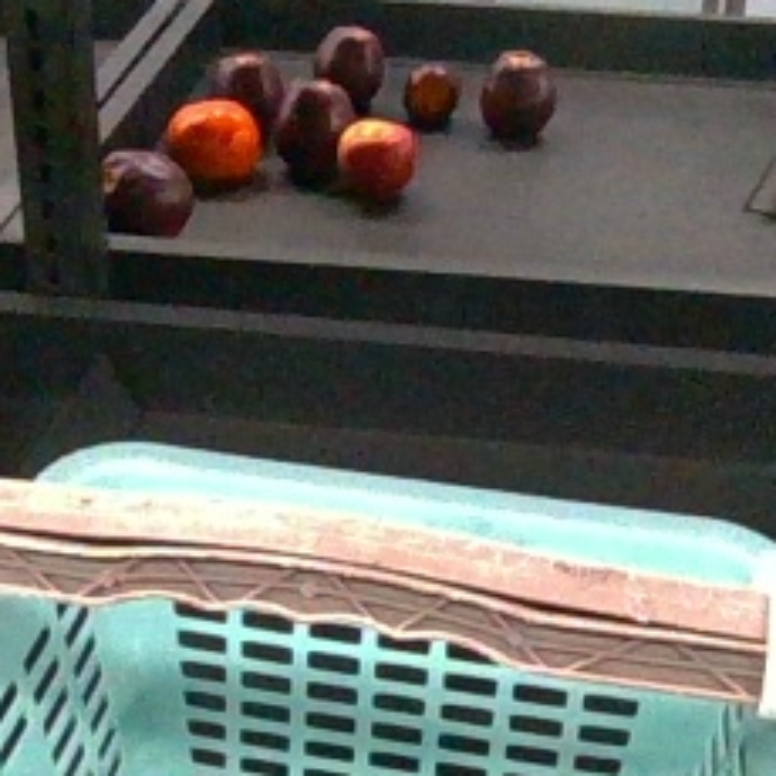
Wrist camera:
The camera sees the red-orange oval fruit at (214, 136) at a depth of 1.33 metres.
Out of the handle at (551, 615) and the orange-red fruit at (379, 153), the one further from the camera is the orange-red fruit.
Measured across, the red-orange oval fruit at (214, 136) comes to 0.10 metres.
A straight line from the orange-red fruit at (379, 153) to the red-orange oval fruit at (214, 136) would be 0.17 metres long.
